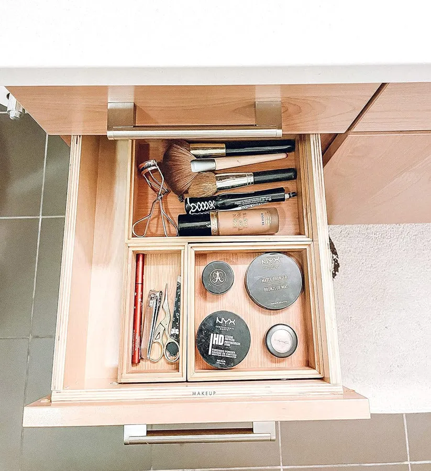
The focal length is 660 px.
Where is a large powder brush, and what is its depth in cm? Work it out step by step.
Position in the image: (193, 167)
Edges: (162, 170), (286, 155)
Apparent size = sqrt((286 - 162)^2 + (170 - 155)^2) = 125 px
Actual size ≈ 15.7 cm
Depth = focal length * actual size / apparent size = 660 * 15.7 / 125 = 82.9 cm
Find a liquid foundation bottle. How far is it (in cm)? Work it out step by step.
Position in the image: (230, 222)
Edges: (178, 225), (277, 220)
Apparent size = sqrt((277 - 178)^2 + (225 - 220)^2) = 99 px
Actual size ≈ 12.1 cm
Depth = focal length * actual size / apparent size = 660 * 12.1 / 99 = 80.7 cm
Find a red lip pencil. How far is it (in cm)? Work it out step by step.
Position in the image: (137, 310)
Edges: (135, 364), (140, 253)
Apparent size = sqrt((140 - 135)^2 + (364 - 253)^2) = 111 px
Actual size ≈ 13.4 cm
Depth = focal length * actual size / apparent size = 660 * 13.4 / 111 = 79.7 cm
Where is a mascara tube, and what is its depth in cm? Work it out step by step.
Position in the image: (235, 201)
Edges: (184, 207), (295, 193)
Apparent size = sqrt((295 - 184)^2 + (207 - 193)^2) = 112 px
Actual size ≈ 13.9 cm
Depth = focal length * actual size / apparent size = 660 * 13.9 / 112 = 81.9 cm
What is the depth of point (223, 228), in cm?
80.1
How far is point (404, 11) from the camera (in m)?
0.595
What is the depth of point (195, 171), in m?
0.820
